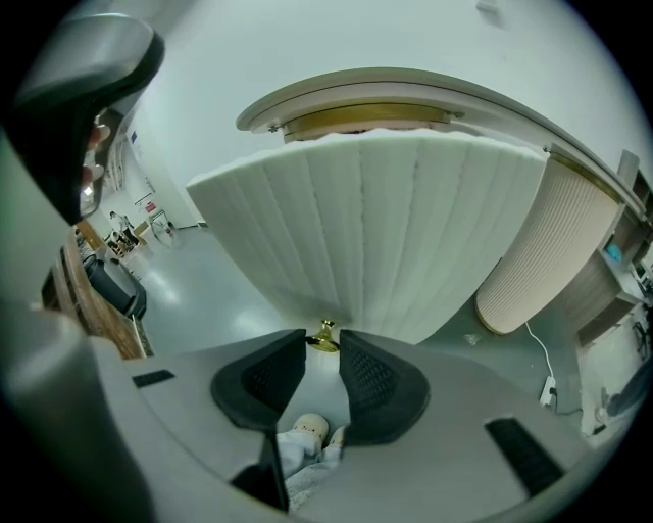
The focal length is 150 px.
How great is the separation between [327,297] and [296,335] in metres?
0.03

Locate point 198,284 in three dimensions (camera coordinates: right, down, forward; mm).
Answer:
(-1140, 229, 1129)

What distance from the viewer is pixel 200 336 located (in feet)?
2.73

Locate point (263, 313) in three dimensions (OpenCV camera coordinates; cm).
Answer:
(-38.5, 33.2, 87.3)

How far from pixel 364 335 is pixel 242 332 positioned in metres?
0.98

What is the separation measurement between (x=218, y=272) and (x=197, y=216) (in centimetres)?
131.8

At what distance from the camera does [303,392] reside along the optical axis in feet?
1.93

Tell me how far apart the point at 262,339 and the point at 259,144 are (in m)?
1.10

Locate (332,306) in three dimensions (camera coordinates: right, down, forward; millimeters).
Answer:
(4, 36, 112)

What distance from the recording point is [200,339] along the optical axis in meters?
0.82

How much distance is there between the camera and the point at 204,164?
105.8cm

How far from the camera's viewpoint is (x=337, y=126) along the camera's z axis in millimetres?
192

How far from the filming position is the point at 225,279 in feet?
3.59

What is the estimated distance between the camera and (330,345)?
11.1 centimetres

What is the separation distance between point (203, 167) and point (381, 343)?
5.863 feet

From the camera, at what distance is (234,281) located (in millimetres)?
1062

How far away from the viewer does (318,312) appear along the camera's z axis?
11.8 cm
